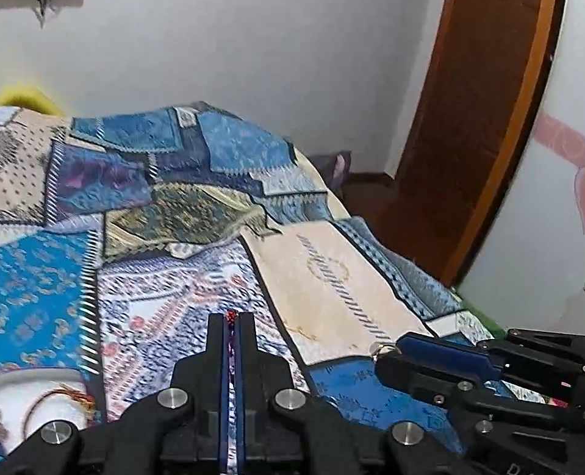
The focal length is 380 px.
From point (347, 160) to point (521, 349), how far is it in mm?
1717

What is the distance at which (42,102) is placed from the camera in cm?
113.8

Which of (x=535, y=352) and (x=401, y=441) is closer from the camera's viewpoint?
(x=401, y=441)

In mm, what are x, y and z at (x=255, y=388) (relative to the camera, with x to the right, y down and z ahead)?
(-8, 37, 87)

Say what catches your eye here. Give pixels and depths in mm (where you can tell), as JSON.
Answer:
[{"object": "orange beaded bracelet", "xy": [72, 393]}, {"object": "box", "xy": [31, 408], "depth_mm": 200}, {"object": "wooden door", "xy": [494, 82], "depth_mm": 1591}]

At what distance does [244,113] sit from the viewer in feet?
5.534

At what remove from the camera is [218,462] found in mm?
65

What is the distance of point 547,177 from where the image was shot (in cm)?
102.4

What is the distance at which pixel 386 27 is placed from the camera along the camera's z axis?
180.2 centimetres

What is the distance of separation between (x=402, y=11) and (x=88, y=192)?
197.4 cm

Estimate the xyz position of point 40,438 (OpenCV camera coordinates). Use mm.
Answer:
(-48, 41, 54)

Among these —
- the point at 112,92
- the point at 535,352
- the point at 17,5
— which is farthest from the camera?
the point at 112,92

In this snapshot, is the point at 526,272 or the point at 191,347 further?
the point at 526,272

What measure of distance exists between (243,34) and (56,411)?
1600 millimetres

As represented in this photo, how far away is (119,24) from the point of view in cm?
115.0

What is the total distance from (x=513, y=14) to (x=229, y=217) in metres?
1.855

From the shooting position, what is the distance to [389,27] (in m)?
1.811

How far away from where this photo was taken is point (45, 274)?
0.341 meters
